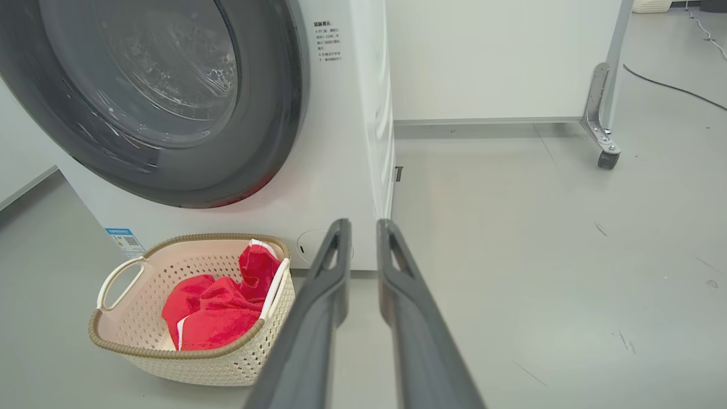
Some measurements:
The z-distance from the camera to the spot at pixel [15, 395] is 51.5 centimeters.
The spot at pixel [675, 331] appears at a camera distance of 50.8 centimeters.
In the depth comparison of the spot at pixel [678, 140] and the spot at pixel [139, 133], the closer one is the spot at pixel [139, 133].
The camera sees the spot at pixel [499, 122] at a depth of 101.3 centimeters.
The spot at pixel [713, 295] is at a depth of 54.8 centimeters.
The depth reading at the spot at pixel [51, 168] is 106.4 centimeters.
